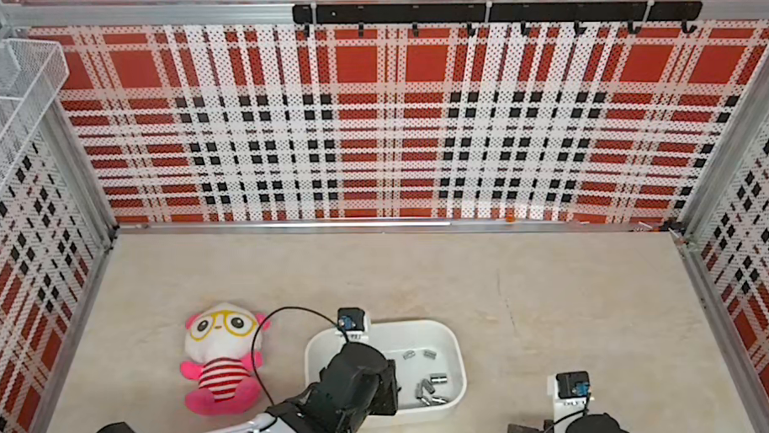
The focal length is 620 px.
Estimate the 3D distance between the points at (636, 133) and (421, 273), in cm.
46.7
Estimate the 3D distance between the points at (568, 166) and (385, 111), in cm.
37.7
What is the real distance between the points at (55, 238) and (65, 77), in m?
0.311
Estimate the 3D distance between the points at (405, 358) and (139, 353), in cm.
45.2
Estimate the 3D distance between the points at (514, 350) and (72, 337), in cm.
79.8
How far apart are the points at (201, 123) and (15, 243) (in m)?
0.365
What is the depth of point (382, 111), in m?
1.096
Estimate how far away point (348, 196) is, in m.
1.264
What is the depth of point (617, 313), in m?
1.103
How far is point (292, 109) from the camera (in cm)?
108.5
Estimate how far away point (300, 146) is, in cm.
115.2
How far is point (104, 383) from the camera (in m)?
1.018
